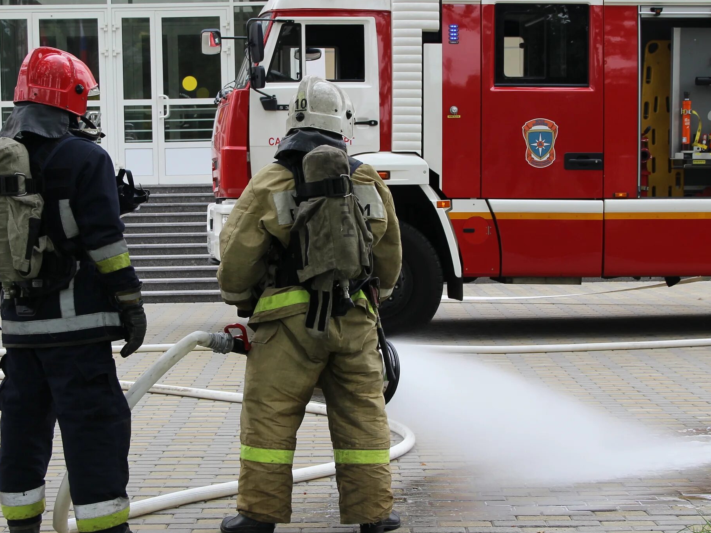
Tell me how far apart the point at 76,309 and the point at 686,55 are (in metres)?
7.84

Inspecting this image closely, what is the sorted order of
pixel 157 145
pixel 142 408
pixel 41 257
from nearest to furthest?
pixel 41 257, pixel 142 408, pixel 157 145

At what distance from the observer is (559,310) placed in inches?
510

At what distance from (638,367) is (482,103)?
2.76 meters

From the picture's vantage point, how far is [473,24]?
1010 centimetres

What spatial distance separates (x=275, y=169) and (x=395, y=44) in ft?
19.0

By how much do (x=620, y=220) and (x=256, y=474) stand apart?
6.55m

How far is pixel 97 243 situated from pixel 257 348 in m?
0.79

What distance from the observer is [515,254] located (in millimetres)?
10239

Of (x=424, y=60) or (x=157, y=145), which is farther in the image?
(x=157, y=145)

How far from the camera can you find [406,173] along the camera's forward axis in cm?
998

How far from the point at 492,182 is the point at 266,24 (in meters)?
2.43

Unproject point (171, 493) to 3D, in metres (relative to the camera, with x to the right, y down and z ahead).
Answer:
(-0.80, 0.99, 5.00)

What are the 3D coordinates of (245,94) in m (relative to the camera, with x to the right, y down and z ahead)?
(-0.96, -1.50, 10.04)

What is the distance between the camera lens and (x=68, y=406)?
4165 mm

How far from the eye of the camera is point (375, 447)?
14.9ft

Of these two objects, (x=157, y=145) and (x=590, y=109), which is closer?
(x=590, y=109)

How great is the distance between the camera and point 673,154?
1059 centimetres

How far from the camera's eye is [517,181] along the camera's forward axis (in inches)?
402

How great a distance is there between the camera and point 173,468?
5676 millimetres

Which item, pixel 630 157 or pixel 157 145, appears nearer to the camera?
pixel 630 157

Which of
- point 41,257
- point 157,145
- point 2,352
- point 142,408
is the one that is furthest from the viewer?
point 157,145

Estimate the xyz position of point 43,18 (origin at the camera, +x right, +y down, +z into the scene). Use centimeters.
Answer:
(-517, -411, 1894)
